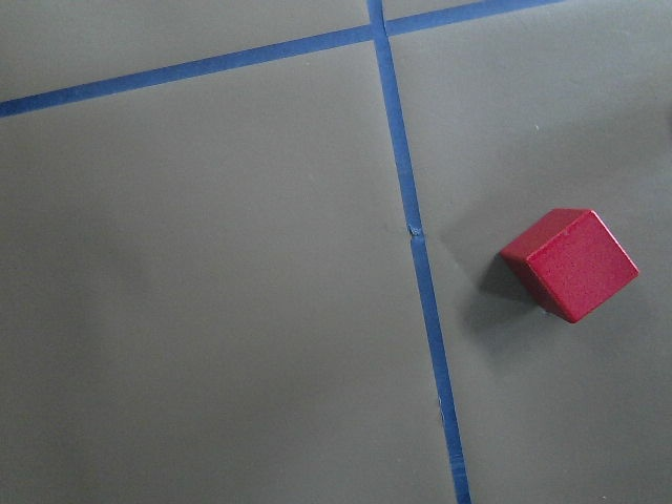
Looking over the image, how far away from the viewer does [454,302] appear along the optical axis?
328 mm

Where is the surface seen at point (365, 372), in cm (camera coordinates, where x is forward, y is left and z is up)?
(33.3, -2.0, -8.0)

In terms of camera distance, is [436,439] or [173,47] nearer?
[173,47]

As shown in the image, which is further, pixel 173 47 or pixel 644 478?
pixel 644 478

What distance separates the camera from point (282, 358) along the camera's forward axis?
0.333 m

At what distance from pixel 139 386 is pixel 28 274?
10.7cm

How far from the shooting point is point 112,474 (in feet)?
1.122

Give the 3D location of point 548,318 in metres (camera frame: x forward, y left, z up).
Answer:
(0.328, -0.143, -0.043)

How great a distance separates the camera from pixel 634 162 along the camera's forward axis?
0.319 meters

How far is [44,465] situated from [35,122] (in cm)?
23.7

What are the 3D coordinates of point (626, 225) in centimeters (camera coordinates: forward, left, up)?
(32.2, -19.2, 2.0)

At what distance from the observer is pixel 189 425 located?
33.8 centimetres

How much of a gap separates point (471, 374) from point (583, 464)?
101 millimetres

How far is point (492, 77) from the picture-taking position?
0.315 m

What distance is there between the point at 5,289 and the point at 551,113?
0.383m

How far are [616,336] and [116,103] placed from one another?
14.48 inches

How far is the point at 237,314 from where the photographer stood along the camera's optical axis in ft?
1.086

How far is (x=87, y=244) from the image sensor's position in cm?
32.8

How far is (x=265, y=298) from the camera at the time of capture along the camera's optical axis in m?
0.330

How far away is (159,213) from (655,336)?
34.4 cm
